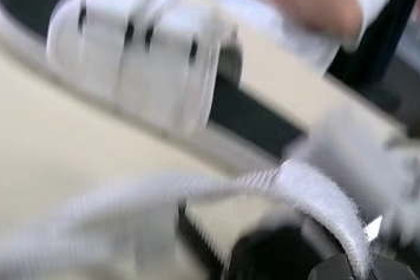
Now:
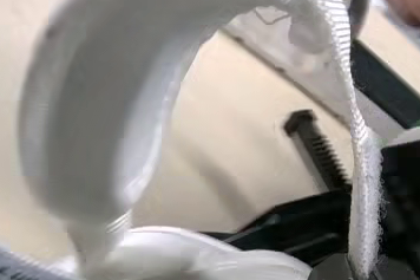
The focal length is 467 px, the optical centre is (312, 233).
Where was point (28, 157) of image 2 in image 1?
out of view
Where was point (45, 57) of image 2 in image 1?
out of view
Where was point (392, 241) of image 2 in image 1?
out of view
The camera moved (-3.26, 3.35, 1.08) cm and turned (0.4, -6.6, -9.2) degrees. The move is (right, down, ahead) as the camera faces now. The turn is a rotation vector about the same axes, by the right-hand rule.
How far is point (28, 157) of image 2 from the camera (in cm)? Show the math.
In image 1: out of view, so can't triangulate
Estimated depth ≈ 9.0 cm
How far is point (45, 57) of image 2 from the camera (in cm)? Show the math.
In image 1: out of view, so can't triangulate
Estimated depth ≈ 7.8 cm
